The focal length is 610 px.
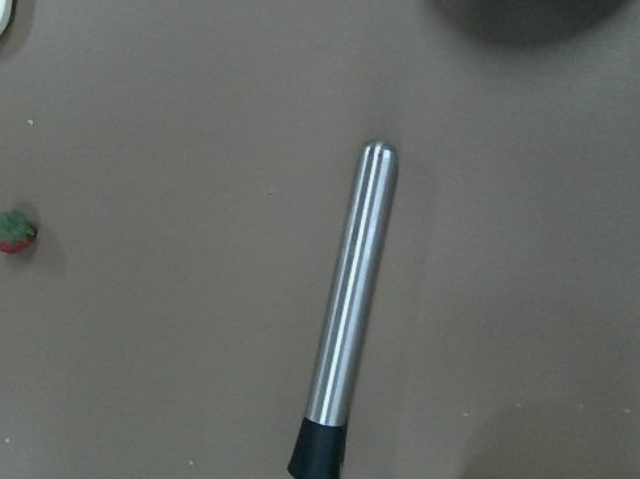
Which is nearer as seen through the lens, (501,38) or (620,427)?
(620,427)

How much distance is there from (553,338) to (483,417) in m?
0.061

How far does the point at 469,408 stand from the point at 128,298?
249 millimetres

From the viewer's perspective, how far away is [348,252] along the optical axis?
36.3cm

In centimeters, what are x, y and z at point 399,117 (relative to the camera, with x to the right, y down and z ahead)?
(5.0, -7.6, 37.7)

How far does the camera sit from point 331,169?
392 mm

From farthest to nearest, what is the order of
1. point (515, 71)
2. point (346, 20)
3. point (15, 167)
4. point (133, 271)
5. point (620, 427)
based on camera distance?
point (15, 167)
point (133, 271)
point (346, 20)
point (515, 71)
point (620, 427)

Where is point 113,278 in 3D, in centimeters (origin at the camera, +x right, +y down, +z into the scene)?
(-15.1, 2.8, 45.0)

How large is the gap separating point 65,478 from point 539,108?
41.9 cm

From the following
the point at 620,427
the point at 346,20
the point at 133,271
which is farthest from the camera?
the point at 133,271

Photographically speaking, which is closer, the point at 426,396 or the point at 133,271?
the point at 426,396

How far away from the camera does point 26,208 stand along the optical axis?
483 millimetres

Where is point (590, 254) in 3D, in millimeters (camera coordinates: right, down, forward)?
(150, 8, 335)

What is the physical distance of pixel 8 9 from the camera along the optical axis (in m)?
0.495

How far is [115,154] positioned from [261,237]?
13.8 cm

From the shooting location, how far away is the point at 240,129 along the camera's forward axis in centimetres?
41.8

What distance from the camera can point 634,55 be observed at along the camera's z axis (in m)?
0.331

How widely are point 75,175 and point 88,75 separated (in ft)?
0.256

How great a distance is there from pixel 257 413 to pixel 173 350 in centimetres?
7.6

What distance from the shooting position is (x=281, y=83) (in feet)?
1.339

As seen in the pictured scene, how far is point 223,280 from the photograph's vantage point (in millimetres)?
417

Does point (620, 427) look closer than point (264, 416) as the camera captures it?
Yes

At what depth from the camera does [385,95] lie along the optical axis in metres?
0.381
